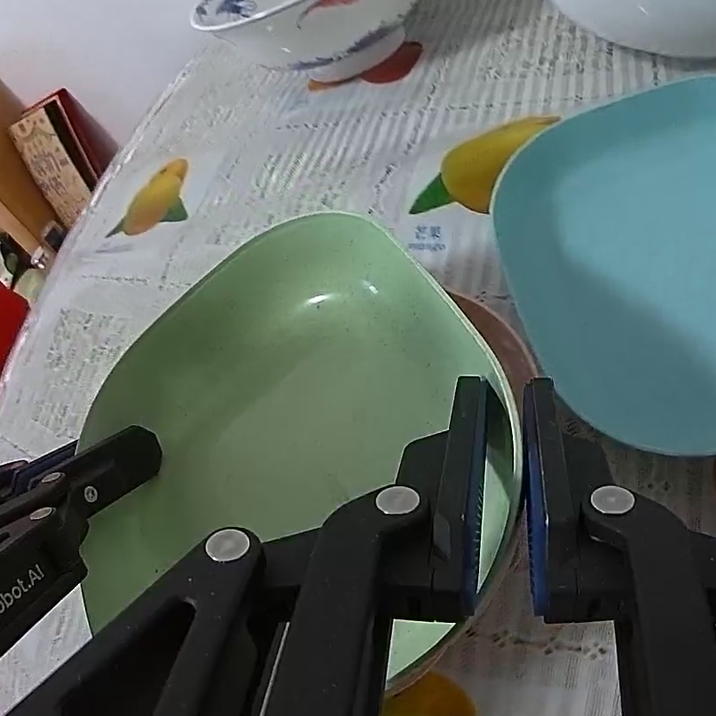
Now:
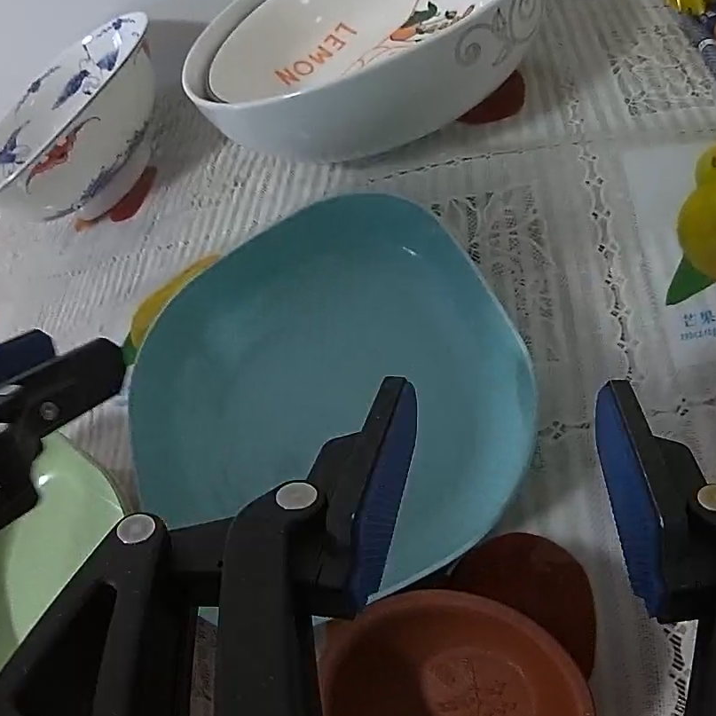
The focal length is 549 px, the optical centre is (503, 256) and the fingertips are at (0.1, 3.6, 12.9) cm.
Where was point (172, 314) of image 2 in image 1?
[533, 152]
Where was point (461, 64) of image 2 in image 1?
out of view
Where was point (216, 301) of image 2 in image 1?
[582, 147]
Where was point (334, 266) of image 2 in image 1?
[703, 136]
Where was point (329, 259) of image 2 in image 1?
[700, 129]
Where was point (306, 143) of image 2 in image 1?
[644, 27]
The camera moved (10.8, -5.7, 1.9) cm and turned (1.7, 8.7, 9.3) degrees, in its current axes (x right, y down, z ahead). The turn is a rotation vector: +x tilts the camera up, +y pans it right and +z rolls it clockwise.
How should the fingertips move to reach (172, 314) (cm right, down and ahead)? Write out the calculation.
Same point in image 1: (533, 152)
Lens distortion: too large to triangulate
Depth ≈ 19.0 cm
Right of the camera ≈ -13.3 cm
Down from the camera ≈ 2.3 cm
From the fingertips = (right, down, depth) - fingertips = (-13.3, 2.3, 19.0) - (0.1, 3.6, 12.9) = (-13.4, -1.3, 6.1) cm
Is that point where the fingertips would close? no
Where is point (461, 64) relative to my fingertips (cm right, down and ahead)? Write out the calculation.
Same point in image 1: out of view, so can't triangulate
Depth ≈ 20.0 cm
Right of the camera ≈ -1.6 cm
Down from the camera ≈ -7.3 cm
From the fingertips = (right, down, depth) - fingertips = (-1.6, -7.3, 20.0) - (0.1, 3.6, 12.9) = (-1.7, -10.9, 7.1) cm
Is that point where the fingertips would close? no
